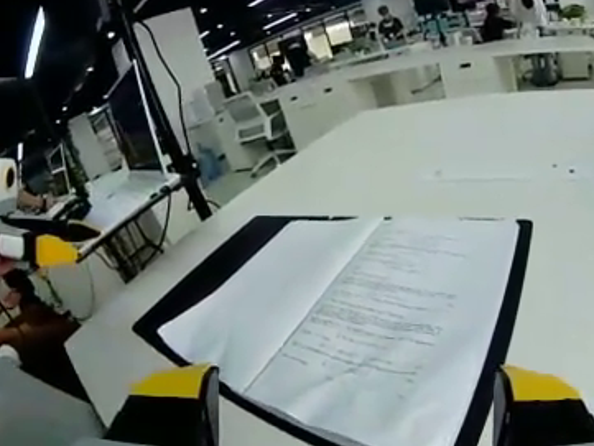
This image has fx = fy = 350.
Prompt: From this vantage point, how far off is the point at column 581, row 357? Tell me briefly.
Response: 0.183 m, roughly.

Prompt: If I'm looking through this camera, how far away is the point at column 496, row 321? Answer in a sentence.
Response: I'd say 0.251 m.

Prompt: How far is the point at column 379, row 190 away from the point at column 362, row 183? Tell me briefly.
Response: Estimated: 0.059 m.

Prompt: From this vantage point, how far off is the point at column 410, row 181? Answer in a sentence.
Response: It's 0.559 m away.

Prompt: Please tell me the depth of the point at column 486, row 244 as seen from the camera. Answer in a sentence.
Response: I'd say 0.340 m.

Prompt: At what distance from the camera does the point at column 170, row 56 appear? Tell me briefly.
Response: Approximately 4.143 m.

Prompt: Along the viewing direction, how far away is the point at column 362, row 183? Answer in a sentence.
Response: That's 0.628 m.

